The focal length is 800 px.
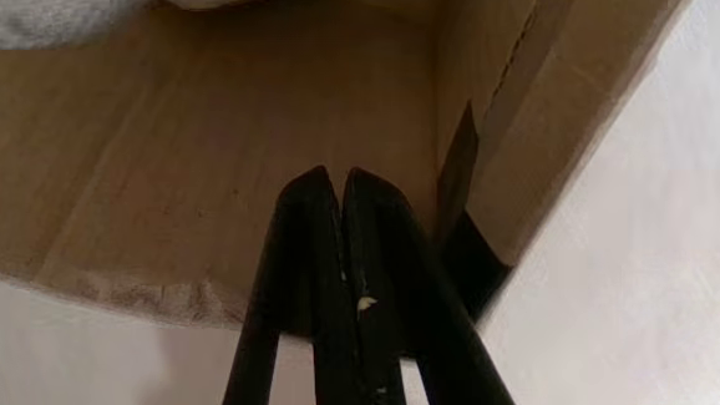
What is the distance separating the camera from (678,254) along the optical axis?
0.24m

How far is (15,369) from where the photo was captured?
311 mm

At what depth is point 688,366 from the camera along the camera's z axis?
26.9 cm

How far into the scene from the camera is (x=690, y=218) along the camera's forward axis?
0.24m

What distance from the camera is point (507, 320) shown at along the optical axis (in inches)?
10.29

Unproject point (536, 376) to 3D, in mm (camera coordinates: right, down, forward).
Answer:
(58, 59, 275)

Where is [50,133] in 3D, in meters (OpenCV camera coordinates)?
(-0.065, -0.015, 0.162)

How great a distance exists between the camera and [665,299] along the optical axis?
25.3 centimetres

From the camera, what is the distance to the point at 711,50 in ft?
0.68

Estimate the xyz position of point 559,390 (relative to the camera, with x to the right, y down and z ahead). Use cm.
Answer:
(6.7, 6.4, 27.8)

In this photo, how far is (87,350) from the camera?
30.5 cm

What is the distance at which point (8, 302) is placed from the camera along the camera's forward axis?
29.1cm

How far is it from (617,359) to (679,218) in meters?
0.06
